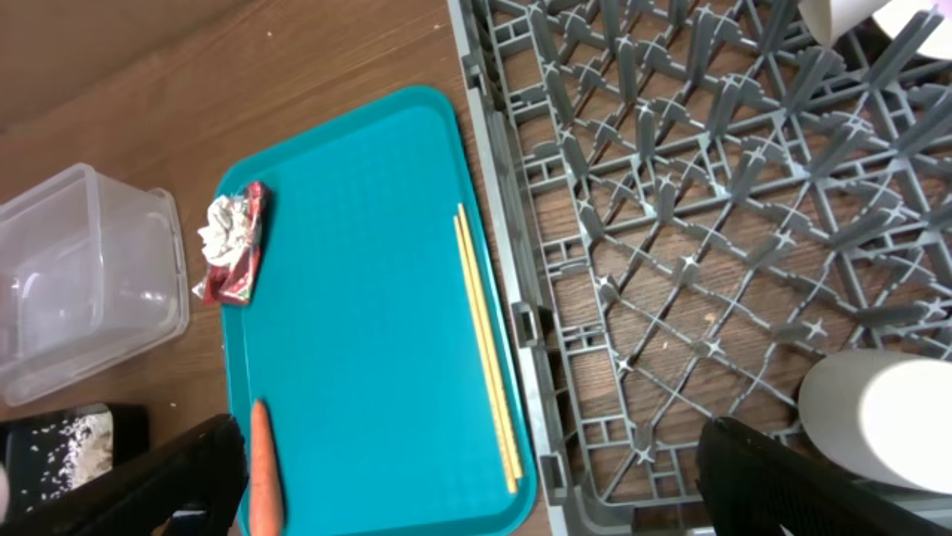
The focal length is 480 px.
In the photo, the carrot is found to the left of the gripper.
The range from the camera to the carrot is 45.3 cm.
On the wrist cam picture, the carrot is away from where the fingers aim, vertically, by 30.4 cm down.
